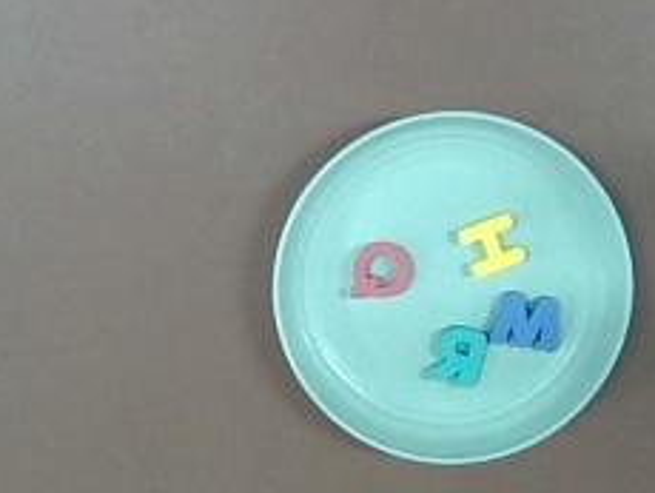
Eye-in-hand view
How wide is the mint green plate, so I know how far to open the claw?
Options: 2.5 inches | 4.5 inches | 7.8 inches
7.8 inches
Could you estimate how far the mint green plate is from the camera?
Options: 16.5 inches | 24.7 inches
24.7 inches
